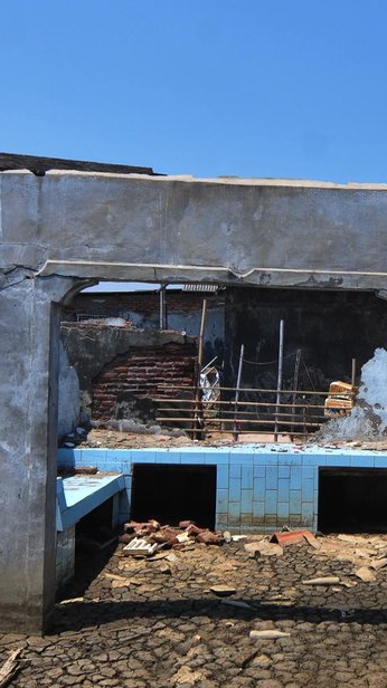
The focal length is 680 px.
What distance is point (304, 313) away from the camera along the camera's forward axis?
18564 millimetres

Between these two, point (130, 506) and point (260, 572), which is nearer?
point (260, 572)

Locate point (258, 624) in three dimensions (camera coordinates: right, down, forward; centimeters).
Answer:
(48, 208, 494)

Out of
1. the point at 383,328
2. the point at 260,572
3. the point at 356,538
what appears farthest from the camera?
the point at 383,328

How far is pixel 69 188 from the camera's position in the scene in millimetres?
4656

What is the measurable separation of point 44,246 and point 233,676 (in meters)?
3.04

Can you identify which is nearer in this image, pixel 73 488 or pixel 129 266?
pixel 129 266

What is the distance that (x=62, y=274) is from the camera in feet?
15.1

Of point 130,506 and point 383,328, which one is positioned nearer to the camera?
point 130,506

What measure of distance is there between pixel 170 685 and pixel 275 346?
15005mm

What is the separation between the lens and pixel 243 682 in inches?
159

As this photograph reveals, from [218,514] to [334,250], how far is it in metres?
4.44

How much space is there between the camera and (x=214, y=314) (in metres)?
19.2

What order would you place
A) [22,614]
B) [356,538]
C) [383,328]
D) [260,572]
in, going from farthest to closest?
1. [383,328]
2. [356,538]
3. [260,572]
4. [22,614]

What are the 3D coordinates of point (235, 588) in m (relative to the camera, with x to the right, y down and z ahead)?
(0.37, 2.15, 5.90)

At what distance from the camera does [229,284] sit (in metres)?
4.68

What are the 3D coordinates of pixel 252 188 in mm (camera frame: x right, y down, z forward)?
(404, -1069, 4672)

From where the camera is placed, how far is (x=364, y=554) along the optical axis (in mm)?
7175

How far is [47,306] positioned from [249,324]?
47.4ft

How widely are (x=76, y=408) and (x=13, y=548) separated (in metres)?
5.88

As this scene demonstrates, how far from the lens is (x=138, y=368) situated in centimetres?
1108

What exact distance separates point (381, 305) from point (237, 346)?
4082mm

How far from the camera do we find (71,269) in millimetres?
4615
